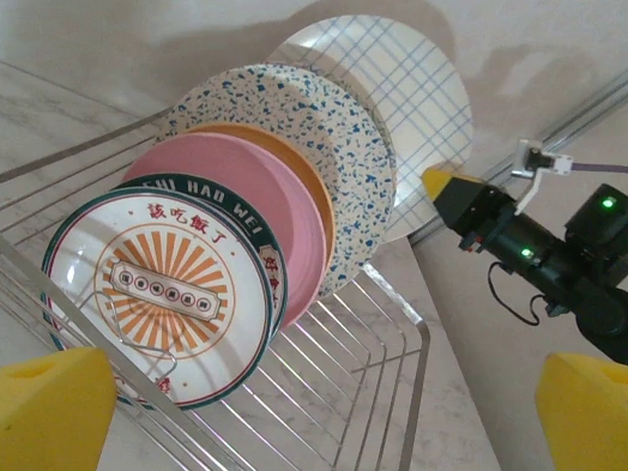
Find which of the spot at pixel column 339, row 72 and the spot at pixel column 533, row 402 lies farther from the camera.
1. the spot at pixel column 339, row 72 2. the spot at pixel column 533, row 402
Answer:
2.
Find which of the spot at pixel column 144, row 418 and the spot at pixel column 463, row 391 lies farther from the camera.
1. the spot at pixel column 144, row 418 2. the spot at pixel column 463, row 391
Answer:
2.
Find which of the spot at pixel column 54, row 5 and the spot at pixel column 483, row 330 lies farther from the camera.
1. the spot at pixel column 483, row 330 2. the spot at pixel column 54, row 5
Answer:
1.
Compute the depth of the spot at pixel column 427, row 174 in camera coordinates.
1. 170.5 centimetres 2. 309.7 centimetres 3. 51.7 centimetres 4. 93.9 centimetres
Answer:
3.
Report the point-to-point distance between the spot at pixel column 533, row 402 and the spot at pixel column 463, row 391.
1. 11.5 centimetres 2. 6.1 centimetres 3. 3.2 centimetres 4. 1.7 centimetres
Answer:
1.
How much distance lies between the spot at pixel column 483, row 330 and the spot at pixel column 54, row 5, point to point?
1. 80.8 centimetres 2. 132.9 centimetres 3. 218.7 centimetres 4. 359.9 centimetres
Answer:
1.
